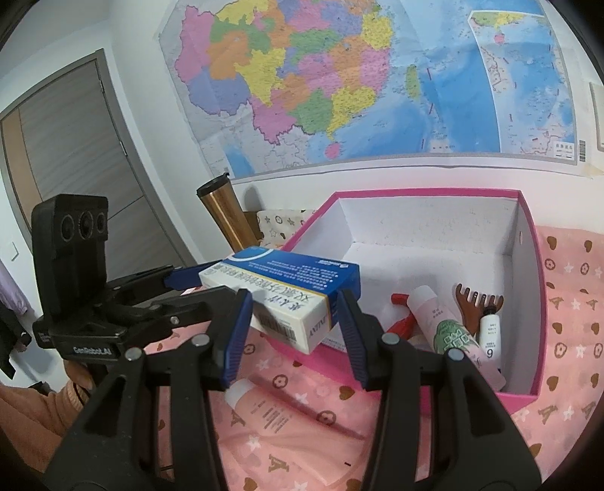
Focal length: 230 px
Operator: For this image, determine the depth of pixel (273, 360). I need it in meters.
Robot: Roughly 0.278 meters.
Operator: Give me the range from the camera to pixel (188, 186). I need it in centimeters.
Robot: It's 96.0 centimeters away.
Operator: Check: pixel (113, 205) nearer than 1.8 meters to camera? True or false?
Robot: true
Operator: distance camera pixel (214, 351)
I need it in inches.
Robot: The camera is 2.8 inches from pixel (214, 351).
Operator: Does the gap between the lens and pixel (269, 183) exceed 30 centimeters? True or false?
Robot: true
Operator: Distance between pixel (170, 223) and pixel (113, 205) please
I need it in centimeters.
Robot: Just about 40.1 centimeters.
